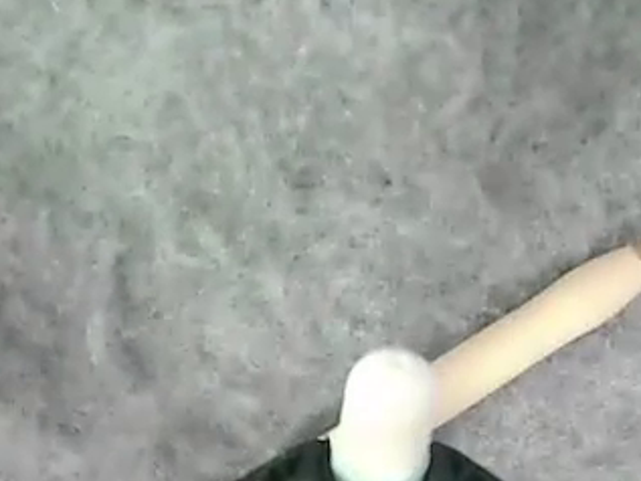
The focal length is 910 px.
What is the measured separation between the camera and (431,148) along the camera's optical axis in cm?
15.8

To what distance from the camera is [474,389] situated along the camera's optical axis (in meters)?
0.17

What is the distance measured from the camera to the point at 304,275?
17.0cm

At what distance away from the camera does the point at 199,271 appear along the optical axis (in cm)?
17.2

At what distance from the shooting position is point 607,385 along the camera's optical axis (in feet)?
0.56

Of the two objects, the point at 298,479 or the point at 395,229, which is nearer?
the point at 298,479

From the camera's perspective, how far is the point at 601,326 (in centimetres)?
16.7

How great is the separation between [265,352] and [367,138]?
4.7 centimetres

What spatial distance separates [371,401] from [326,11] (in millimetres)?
67

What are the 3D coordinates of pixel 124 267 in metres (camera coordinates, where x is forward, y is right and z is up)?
(0.173, -0.036, -0.005)

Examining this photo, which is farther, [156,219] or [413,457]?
[156,219]

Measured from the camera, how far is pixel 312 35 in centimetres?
15.4

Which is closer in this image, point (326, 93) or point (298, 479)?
point (298, 479)

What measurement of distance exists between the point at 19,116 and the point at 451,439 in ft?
0.32

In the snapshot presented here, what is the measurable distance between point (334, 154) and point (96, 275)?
1.99 inches

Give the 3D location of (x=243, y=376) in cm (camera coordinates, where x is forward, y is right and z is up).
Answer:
(17.9, -1.5, -2.7)

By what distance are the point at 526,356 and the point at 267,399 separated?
0.05m

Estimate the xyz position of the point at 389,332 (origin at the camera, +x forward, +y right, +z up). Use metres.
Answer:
(0.172, 0.013, -0.017)

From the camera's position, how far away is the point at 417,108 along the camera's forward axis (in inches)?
6.14

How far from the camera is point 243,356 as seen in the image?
7.00 inches

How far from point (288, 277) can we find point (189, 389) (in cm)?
3.2
